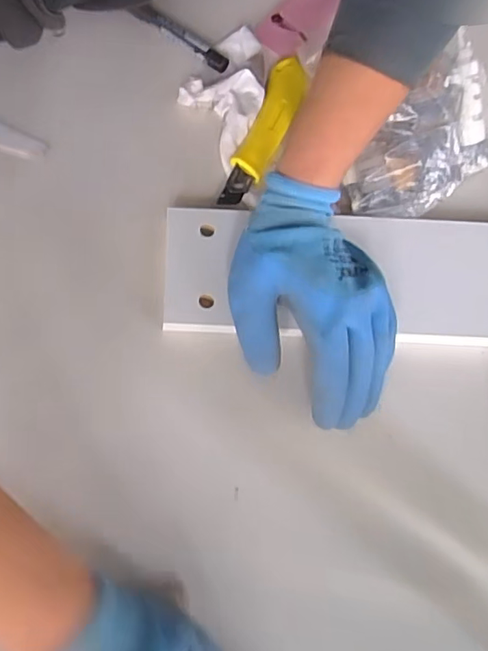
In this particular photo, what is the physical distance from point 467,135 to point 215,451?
0.312 m

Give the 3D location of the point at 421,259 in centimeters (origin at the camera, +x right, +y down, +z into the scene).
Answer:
(13.7, -5.5, 45.2)

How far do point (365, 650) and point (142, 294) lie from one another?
28.6cm

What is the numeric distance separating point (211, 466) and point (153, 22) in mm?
403

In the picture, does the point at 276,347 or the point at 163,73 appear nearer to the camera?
the point at 276,347

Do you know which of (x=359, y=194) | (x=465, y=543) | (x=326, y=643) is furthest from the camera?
(x=359, y=194)

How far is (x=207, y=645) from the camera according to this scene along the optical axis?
1.063ft

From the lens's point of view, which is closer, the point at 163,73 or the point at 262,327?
the point at 262,327

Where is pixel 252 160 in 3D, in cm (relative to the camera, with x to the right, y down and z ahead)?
(0.3, -13.9, 43.5)

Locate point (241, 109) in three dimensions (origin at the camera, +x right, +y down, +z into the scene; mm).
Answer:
(-6, -188, 448)

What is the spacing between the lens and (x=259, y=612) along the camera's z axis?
355mm

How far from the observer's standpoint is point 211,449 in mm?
379

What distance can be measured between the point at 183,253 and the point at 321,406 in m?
0.154

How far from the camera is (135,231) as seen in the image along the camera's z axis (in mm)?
423

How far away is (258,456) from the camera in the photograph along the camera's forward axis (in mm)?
383

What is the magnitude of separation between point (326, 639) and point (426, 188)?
1.099 ft

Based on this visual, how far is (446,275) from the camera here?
1.482ft

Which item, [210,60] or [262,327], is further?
[210,60]

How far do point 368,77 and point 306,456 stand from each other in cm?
25.6

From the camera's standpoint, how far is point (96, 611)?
11.23 inches

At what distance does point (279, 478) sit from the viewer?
382 mm

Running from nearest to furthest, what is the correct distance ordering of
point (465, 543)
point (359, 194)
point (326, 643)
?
1. point (326, 643)
2. point (465, 543)
3. point (359, 194)

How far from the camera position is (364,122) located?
352 mm
